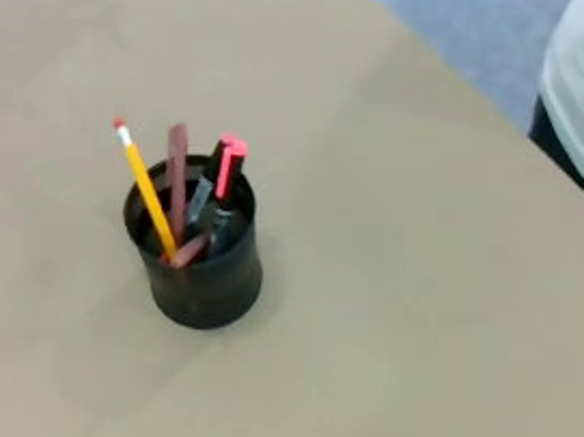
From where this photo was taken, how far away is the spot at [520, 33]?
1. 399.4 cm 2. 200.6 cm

2

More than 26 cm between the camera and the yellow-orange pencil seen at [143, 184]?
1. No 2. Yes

2

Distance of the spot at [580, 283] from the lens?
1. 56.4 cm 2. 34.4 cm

1

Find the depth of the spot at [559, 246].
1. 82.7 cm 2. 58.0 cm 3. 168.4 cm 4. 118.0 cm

2

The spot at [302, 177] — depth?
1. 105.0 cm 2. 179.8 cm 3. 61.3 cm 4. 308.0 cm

3

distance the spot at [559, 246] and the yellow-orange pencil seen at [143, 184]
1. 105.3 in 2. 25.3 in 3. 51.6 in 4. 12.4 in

4

